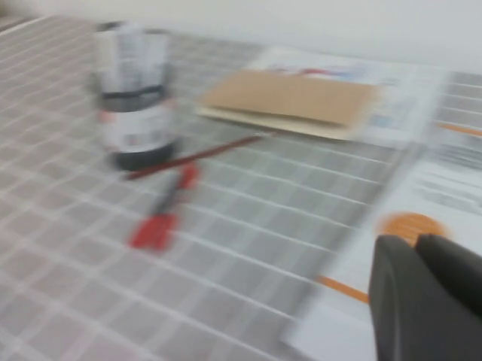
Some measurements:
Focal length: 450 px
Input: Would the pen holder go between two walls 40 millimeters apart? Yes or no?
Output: no
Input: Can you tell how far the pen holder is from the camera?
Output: approximately 494 millimeters
